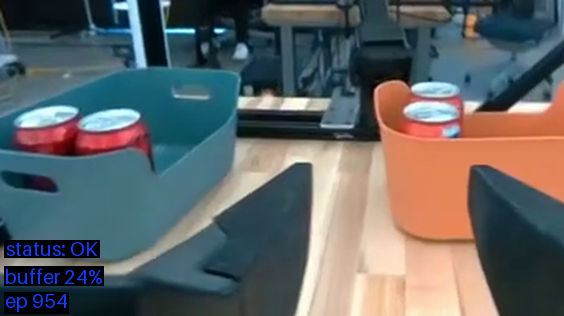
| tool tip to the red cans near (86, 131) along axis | 12.7 inches |
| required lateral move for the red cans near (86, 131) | Left |
